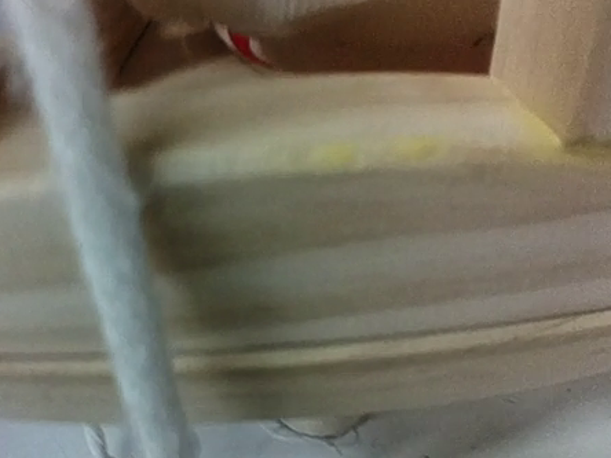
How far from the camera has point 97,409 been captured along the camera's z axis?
0.055 m

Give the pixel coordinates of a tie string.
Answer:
[108, 251]

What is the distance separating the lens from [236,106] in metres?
0.044

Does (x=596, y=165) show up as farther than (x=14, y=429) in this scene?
No

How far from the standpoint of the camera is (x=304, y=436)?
0.142 m

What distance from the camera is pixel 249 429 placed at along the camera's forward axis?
14.4 cm

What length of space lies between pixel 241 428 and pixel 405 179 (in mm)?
128

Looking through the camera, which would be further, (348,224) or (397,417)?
(397,417)

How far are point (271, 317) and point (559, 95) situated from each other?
36 millimetres

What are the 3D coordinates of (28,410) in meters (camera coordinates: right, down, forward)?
(-0.039, 0.025, 0.055)

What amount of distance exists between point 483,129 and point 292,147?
0.018 meters

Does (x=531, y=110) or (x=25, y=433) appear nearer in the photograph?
(x=531, y=110)

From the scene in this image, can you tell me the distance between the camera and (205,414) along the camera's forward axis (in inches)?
2.28

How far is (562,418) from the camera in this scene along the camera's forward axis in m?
0.145

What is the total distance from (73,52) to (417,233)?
35mm

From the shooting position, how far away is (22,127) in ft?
0.136

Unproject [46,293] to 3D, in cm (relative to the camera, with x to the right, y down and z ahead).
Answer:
(-2.6, 0.6, 4.2)

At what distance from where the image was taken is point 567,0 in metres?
0.034
